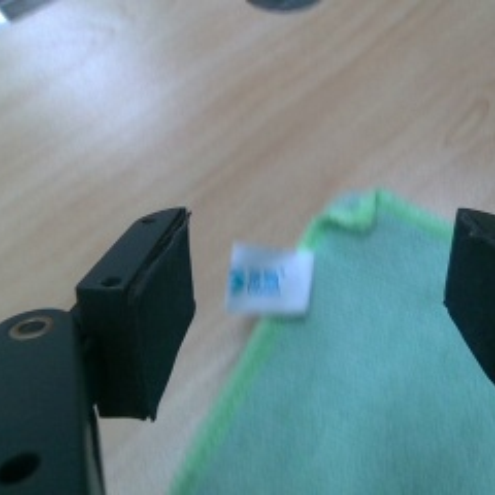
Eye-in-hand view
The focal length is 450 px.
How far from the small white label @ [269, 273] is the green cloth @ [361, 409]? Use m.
approx 0.057 m

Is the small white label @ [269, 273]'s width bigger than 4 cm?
No.

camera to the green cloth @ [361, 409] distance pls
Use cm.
The camera is 14.1 cm from the green cloth @ [361, 409].

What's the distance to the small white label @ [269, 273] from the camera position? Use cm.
The camera is 16.5 cm from the small white label @ [269, 273].

